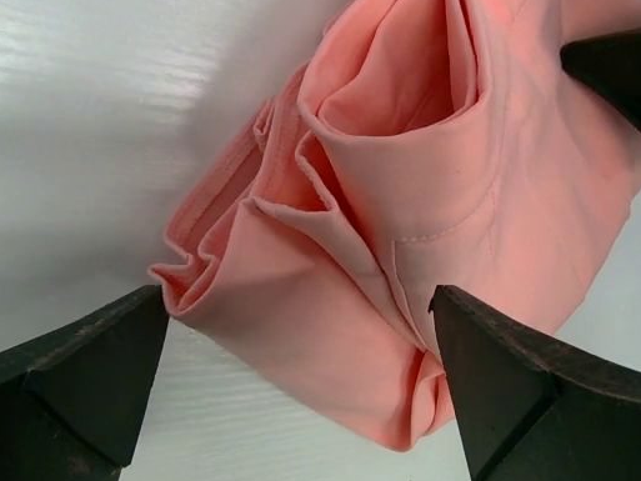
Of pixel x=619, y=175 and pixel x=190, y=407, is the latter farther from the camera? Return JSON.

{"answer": false}

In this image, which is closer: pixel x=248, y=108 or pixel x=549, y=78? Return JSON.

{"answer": "pixel x=248, y=108"}

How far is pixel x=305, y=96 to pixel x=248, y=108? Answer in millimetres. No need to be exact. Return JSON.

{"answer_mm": 31}

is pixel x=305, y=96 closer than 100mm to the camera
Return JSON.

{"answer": false}

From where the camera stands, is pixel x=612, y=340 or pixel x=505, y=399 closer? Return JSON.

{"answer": "pixel x=505, y=399"}

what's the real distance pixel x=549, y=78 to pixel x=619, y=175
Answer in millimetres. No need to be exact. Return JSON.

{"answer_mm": 77}

